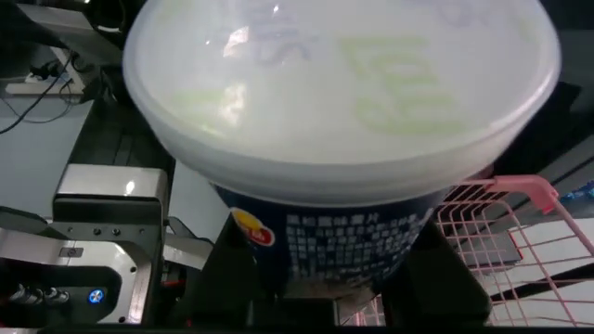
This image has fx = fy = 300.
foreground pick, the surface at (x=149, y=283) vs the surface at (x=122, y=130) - the surface at (x=149, y=283)
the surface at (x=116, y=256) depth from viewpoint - 0.388 meters
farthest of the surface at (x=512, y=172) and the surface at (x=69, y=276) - the surface at (x=512, y=172)
